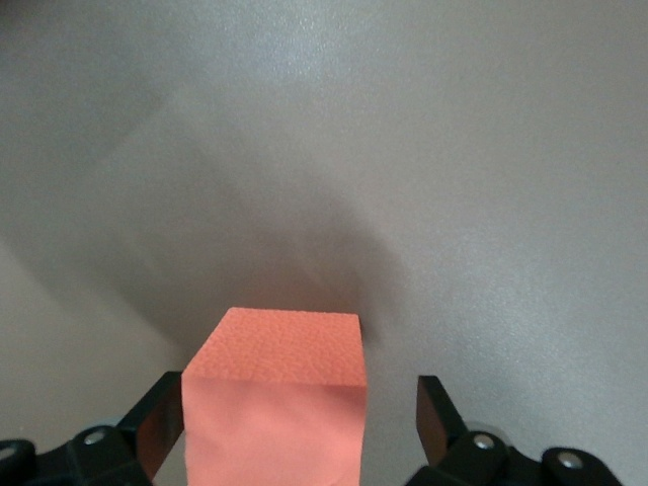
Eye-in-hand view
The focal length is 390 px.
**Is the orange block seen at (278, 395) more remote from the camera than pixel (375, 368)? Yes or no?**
No

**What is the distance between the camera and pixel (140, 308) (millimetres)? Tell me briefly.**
Roughly 184 mm.

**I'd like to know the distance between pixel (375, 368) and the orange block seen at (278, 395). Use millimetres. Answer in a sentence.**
It comes to 72 mm.

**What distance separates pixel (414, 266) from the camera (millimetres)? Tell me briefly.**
Looks like 176 mm.

